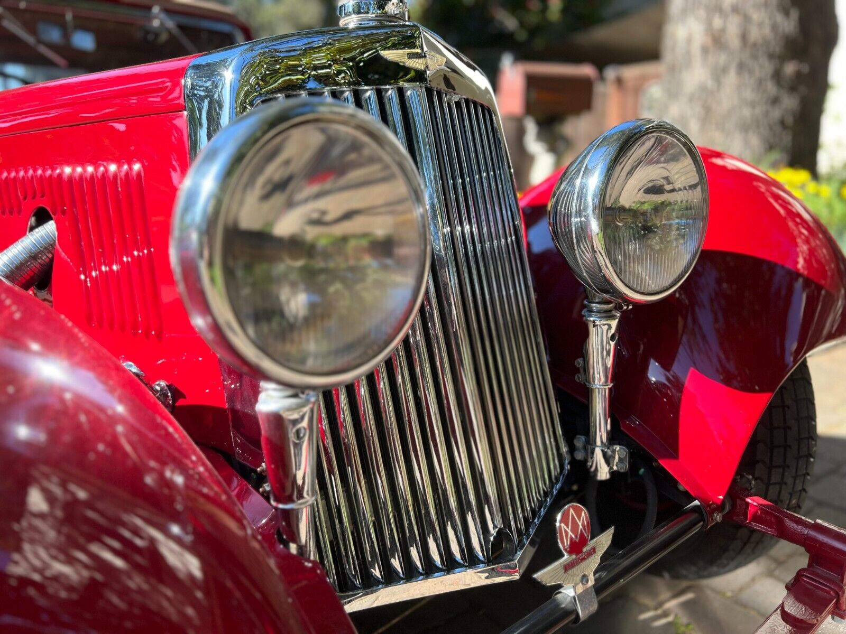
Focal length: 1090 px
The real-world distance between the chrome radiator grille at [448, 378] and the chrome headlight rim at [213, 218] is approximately 38.1 cm.
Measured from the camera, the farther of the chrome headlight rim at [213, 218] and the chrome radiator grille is the chrome radiator grille.
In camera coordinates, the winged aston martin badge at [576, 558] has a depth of 107.1 cm.
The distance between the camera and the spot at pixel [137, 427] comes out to 86.0 cm.
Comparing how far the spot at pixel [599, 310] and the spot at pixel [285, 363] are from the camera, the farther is the spot at pixel [599, 310].
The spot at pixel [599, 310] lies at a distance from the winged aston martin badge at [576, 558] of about 26.4 cm.
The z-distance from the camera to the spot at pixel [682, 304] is 127.5 cm.
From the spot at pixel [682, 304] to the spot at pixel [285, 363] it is 60.8 cm.
